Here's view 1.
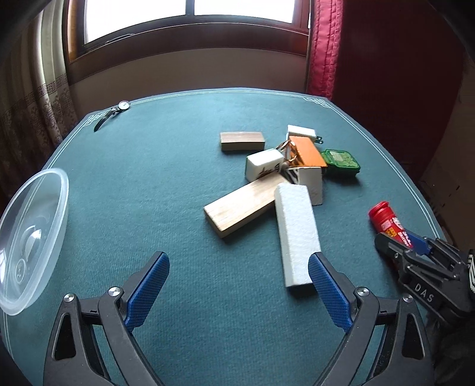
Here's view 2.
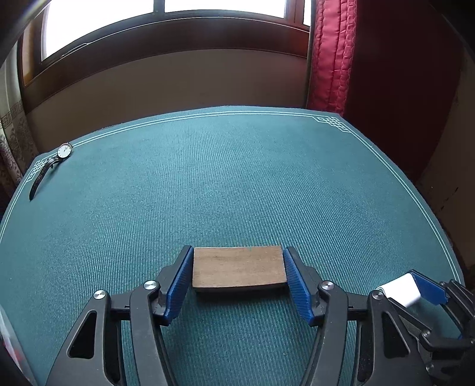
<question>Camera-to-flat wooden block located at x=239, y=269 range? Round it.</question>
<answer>It's roughly 11 cm from the lens.</answer>
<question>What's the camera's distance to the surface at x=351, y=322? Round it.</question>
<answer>I'd estimate 9 cm.</answer>
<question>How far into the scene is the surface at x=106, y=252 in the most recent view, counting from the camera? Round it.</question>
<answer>The surface at x=106, y=252 in the most recent view sits about 12 cm away.</answer>
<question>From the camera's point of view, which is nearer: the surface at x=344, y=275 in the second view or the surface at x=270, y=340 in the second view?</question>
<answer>Should be the surface at x=270, y=340 in the second view.</answer>
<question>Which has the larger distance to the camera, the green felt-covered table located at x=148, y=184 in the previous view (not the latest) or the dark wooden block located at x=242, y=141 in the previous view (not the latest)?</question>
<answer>The dark wooden block is farther.</answer>
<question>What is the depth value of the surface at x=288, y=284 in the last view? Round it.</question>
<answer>Close to 10 cm.</answer>
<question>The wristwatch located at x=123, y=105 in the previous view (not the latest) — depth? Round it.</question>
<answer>That's 35 cm.</answer>
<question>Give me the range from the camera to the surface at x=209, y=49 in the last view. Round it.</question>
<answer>Its depth is about 39 cm.</answer>
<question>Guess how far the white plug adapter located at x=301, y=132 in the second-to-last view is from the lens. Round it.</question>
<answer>It's roughly 24 cm from the lens.</answer>
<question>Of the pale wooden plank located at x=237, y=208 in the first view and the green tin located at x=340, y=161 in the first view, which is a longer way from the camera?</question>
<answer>The green tin, it's more distant.</answer>
